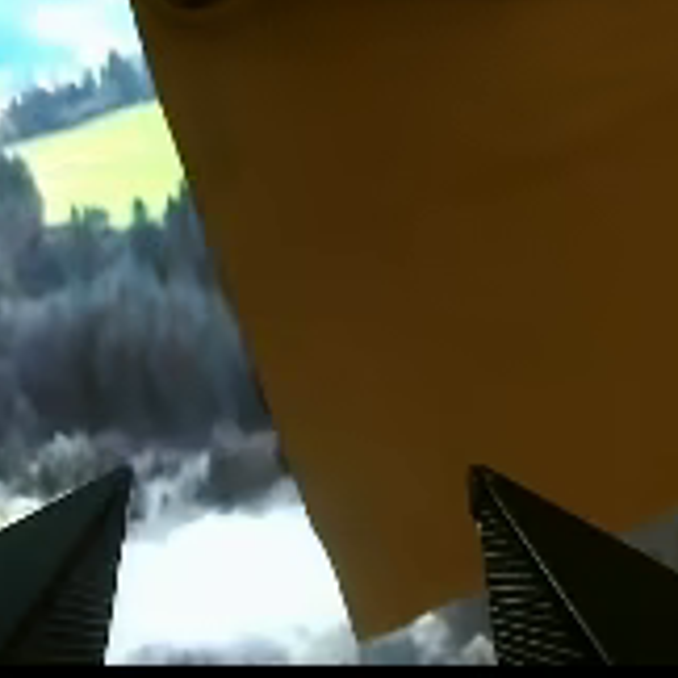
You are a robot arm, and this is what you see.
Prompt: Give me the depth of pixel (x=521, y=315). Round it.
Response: Roughly 16 inches.

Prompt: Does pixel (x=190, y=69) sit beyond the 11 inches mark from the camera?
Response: Yep.

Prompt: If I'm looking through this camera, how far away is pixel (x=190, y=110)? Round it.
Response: Roughly 16 inches.

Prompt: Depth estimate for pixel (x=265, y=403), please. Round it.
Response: Roughly 15 inches.

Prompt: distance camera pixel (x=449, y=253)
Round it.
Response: Roughly 16 inches.

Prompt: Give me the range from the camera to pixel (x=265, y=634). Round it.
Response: Roughly 15 inches.

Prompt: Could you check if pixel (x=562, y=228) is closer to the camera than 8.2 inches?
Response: Nope.

